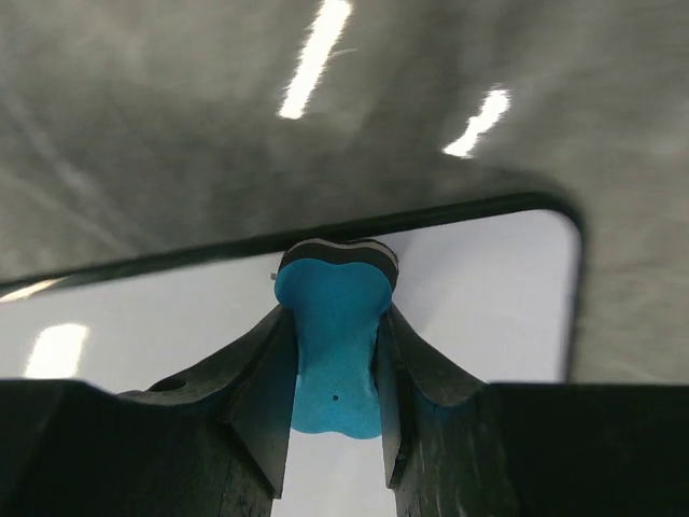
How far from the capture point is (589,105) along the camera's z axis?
0.130 m

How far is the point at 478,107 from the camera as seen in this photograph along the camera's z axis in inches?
5.41

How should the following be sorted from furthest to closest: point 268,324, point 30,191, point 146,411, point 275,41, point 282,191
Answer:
point 30,191 → point 282,191 → point 275,41 → point 268,324 → point 146,411

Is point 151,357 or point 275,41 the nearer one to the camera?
point 275,41

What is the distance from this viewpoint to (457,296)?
0.201m

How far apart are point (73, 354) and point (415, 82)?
25.5cm

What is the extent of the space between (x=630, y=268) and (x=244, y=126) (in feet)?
0.535

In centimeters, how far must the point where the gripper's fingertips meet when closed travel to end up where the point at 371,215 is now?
4.7

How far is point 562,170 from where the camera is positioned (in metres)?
0.147

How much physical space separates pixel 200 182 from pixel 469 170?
11.2 centimetres

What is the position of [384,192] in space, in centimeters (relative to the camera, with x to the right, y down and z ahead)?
(1.2, -2.5, 16.7)

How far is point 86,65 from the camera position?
0.153 metres

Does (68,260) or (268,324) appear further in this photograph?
(68,260)

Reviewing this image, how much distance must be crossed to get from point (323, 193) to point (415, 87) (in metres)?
0.057

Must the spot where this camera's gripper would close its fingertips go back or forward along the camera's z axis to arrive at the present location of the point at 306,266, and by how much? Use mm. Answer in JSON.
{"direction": "back", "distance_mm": 26}

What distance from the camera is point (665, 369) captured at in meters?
0.210

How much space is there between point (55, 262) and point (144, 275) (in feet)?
0.203

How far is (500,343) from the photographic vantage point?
21.9 centimetres

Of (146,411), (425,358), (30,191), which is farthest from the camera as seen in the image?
(30,191)

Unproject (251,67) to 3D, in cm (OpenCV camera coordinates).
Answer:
(-3.4, -6.4, 14.2)

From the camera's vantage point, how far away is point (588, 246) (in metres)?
0.167

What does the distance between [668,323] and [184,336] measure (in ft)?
0.821

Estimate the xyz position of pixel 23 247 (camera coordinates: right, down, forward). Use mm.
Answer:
(-189, -5, 239)

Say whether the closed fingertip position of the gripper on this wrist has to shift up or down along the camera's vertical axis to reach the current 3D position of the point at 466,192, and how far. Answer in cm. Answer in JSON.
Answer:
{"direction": "up", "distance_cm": 4.3}

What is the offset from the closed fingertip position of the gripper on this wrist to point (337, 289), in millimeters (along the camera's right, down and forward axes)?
(1, -9, -26)

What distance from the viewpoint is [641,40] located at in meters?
0.116

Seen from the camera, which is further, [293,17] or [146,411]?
[293,17]
